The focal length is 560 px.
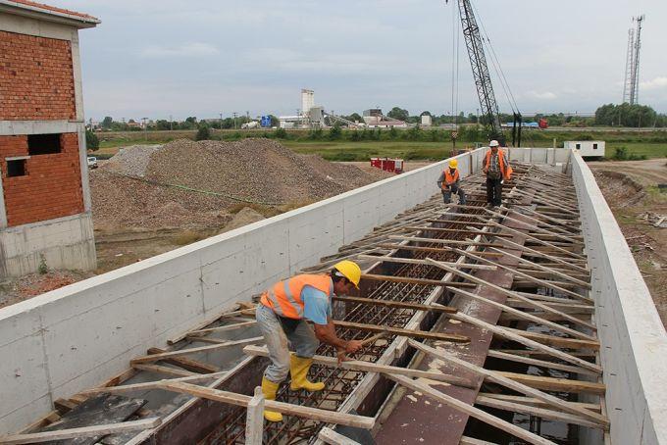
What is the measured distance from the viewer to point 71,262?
1539 centimetres

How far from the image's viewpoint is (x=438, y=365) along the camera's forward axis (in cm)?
653

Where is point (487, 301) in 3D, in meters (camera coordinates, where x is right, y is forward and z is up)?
(2.07, 7.58, -1.06)

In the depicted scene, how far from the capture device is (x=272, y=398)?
525 cm

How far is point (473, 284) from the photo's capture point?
8.16 m

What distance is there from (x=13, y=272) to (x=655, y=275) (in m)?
16.5

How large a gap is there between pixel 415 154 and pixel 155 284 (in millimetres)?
53857

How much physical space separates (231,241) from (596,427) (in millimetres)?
5247

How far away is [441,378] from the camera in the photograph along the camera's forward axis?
19.6 feet

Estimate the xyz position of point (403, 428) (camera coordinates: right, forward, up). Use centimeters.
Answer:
(66, 533, -195)

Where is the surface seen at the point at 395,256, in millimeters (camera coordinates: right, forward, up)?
(1146, 10359, -622)

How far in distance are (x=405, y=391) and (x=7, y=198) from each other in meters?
11.7

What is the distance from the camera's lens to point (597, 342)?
691 centimetres

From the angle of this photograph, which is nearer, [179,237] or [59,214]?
[59,214]

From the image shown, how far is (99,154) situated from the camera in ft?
201

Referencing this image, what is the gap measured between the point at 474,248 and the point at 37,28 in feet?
39.1

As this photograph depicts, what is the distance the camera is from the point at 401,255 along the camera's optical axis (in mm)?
10570

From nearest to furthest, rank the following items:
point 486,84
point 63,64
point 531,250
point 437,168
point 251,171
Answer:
point 531,250 < point 63,64 < point 437,168 < point 251,171 < point 486,84

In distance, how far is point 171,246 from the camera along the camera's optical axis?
2045cm

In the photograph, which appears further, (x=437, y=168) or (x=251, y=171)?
(x=251, y=171)

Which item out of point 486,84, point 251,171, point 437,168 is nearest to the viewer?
point 437,168

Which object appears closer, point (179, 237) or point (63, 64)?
point (63, 64)

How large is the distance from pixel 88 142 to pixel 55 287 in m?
55.0
